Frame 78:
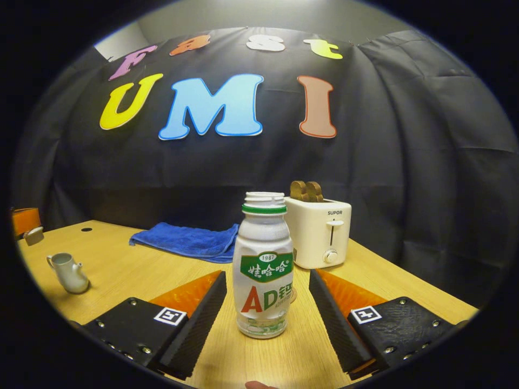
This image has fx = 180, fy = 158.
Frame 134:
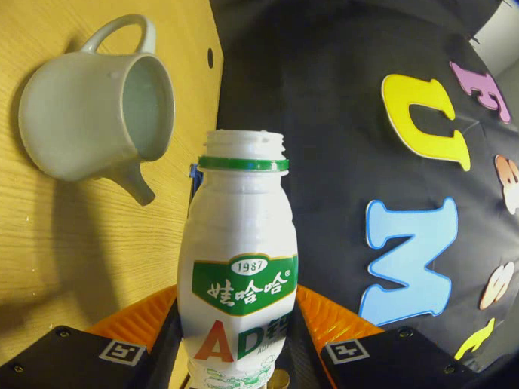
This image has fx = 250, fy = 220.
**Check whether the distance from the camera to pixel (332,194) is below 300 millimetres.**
no

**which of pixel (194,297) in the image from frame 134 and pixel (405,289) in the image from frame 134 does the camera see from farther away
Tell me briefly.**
Pixel (405,289) in the image from frame 134 is further.

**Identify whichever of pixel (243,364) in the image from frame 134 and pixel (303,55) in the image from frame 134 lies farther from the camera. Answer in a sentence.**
The more distant is pixel (303,55) in the image from frame 134.

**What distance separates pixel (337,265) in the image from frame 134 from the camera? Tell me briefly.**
448 millimetres from the camera.

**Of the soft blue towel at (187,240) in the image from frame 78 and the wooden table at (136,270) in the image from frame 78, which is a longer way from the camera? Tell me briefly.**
The soft blue towel.

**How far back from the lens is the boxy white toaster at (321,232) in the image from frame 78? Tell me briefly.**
Roughly 311 millimetres from the viewpoint.

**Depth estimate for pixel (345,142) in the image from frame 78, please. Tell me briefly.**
I'd say 545 millimetres.

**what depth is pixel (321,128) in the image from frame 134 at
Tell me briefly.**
Maybe 486 millimetres.

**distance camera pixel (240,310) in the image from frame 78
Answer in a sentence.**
The camera is 134 millimetres from pixel (240,310) in the image from frame 78.

